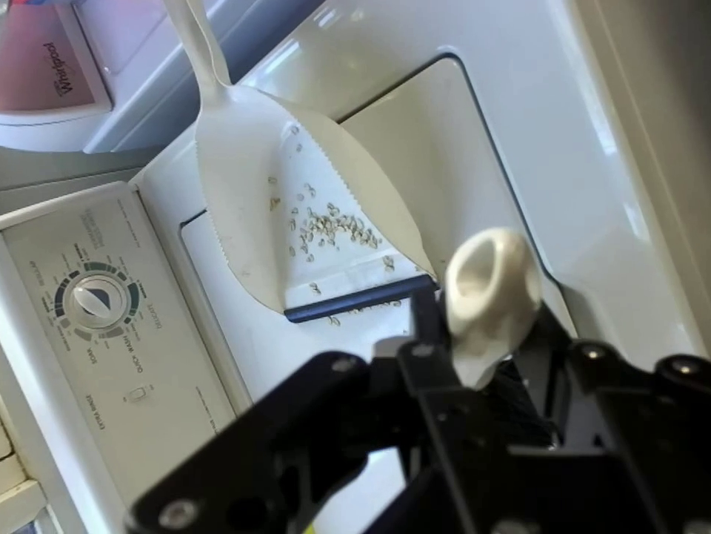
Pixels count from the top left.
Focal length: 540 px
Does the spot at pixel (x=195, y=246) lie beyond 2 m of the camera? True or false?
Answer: False.
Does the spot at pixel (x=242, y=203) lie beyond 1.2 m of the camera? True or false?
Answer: False.
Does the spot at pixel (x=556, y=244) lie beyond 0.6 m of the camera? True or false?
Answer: False.
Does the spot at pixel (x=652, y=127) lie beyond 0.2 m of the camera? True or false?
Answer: True.
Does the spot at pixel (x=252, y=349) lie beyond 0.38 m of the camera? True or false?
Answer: True.
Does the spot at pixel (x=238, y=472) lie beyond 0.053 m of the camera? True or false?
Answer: True.
